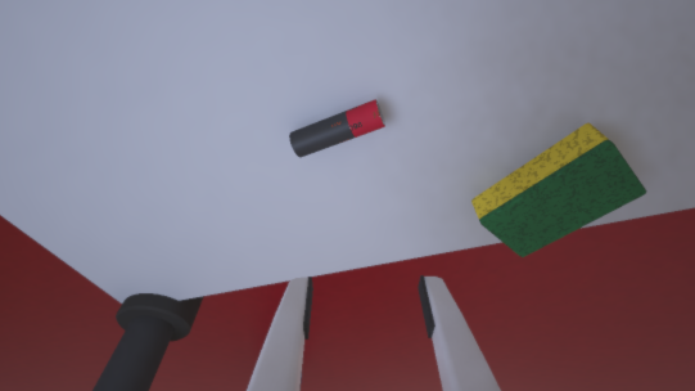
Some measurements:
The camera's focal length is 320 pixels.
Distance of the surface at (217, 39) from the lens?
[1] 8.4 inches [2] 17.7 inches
1
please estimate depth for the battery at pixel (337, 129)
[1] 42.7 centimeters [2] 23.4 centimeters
2
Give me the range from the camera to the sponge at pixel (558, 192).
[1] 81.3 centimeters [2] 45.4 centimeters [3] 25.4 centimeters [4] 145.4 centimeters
3
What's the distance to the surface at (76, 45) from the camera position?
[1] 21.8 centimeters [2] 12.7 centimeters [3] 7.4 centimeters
1
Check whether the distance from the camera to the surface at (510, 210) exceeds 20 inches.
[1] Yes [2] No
2
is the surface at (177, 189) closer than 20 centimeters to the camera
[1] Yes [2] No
2
